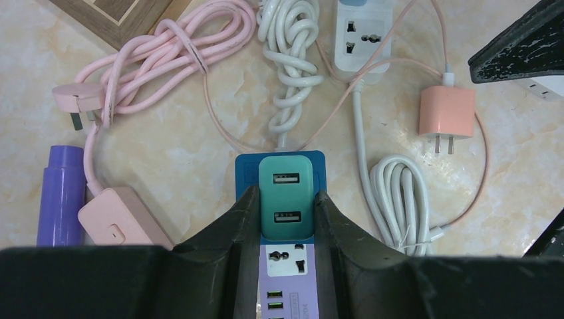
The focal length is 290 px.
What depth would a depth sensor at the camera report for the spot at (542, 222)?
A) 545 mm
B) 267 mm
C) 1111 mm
B
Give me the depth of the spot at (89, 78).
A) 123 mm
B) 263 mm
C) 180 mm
B
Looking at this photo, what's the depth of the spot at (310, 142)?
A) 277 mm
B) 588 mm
A
